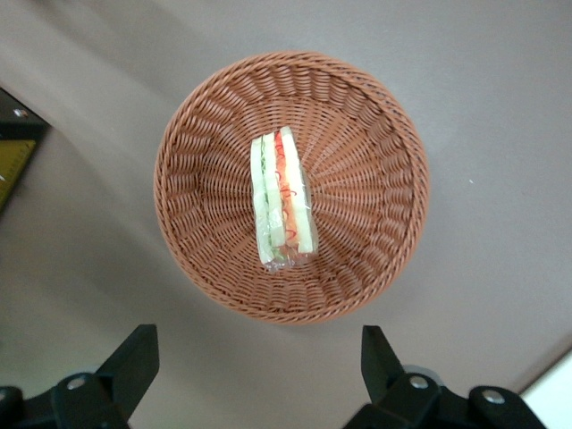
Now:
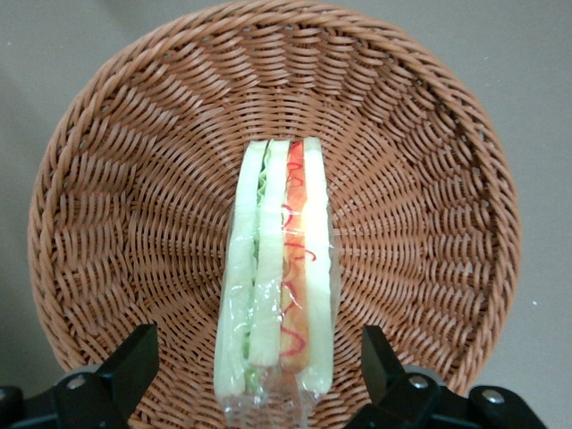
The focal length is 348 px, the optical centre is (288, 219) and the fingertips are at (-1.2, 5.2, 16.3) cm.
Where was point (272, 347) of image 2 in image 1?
[281, 238]
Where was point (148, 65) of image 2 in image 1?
[201, 103]
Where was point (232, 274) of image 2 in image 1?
[257, 212]
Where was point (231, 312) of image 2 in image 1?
[260, 228]
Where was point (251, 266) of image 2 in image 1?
[265, 206]
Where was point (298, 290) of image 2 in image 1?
[289, 211]
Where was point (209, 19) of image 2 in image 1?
[229, 71]
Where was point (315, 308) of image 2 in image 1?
[299, 217]
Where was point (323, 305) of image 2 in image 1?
[302, 214]
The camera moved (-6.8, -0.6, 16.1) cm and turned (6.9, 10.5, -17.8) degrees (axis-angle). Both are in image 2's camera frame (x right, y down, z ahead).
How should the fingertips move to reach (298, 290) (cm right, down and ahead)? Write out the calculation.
Same point in image 1: (289, 211)
Lens distortion: small
Without the rotation = (289, 211) rotated by (-6.9, -10.5, 17.8) degrees = (221, 243)
Shift in x = 221 - 298 = -77 px
Pixels from centre = 221 - 288 = -67 px
Depth = (focal length * move right - pixels from centre * move ahead) / shift = (348 * (-6.8) - (-67) * 16.1) / (-77) = (-2366.4 - (-1078.7)) / (-77) = -1287.7 / (-77) = 16.7 cm
Right of the camera = (x - centre x) * depth / focal length = (298 - 288) * 16.7 / 348 = 0.5 cm
Down from the camera = (y - centre y) * depth / focal length = (290 - 219) * 16.7 / 348 = 3.4 cm
Offset = (right, down, depth) - fingertips = (0.5, 3.4, 16.7) - (-1.2, 5.2, 16.3) = (1.7, -1.8, 0.4) cm
Would closing now pinch that exact spot? maybe
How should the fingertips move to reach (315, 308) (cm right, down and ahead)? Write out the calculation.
Same point in image 1: (299, 217)
Lens distortion: small
Without the rotation = (299, 217) rotated by (-6.9, -10.5, 17.8) degrees = (229, 252)
Shift in x = 229 - 315 = -86 px
Pixels from centre = 229 - 288 = -59 px
Depth = (focal length * move right - pixels from centre * move ahead) / shift = (348 * (-6.8) - (-59) * 16.1) / (-86) = (-2366.4 - (-949.9)) / (-86) = -1416.5 / (-86) = 16.5 cm
Right of the camera = (x - centre x) * depth / focal length = (315 - 288) * 16.5 / 348 = 1.3 cm
Down from the camera = (y - centre y) * depth / focal length = (308 - 219) * 16.5 / 348 = 4.2 cm
Offset = (right, down, depth) - fingertips = (1.3, 4.2, 16.5) - (-1.2, 5.2, 16.3) = (2.5, -1.0, 0.2) cm
Would closing now pinch that exact spot? maybe
